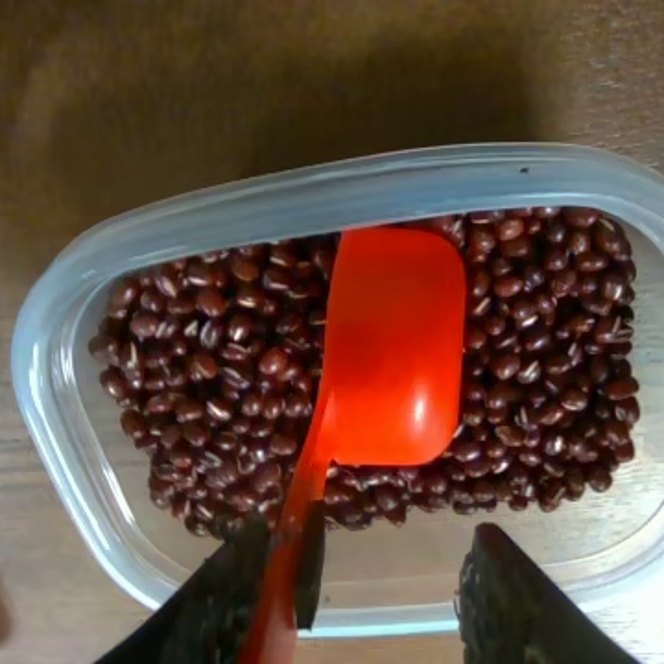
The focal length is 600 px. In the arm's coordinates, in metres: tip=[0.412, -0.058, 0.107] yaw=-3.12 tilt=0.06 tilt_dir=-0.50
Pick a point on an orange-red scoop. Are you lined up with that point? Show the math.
Orange-red scoop: pixel (388, 399)
Where the gripper would land: (387, 408)
Gap right in the image: about 0.000 m
Gap up in the image: about 0.002 m
Image right, in the arm's axes = (cos(yaw), sin(yaw)) = (cos(-3.12), sin(-3.12)) = (-1.000, -0.022)
Image up, in the arm's axes = (-sin(yaw), cos(yaw)) = (0.022, -1.000)
Move = gap right * image right + gap up * image up = 0.000 * (-1.000, -0.022) + 0.002 * (0.022, -1.000) = (0.000, -0.002) m
Goal = tip + move = (0.412, -0.058) + (0.000, -0.002) = (0.412, -0.060) m
Length of the move = sqrt(0.000^2 + (-0.002)^2) = 0.002 m
Lined up (within 0.02 m)? 0.002 < 0.02, so yes
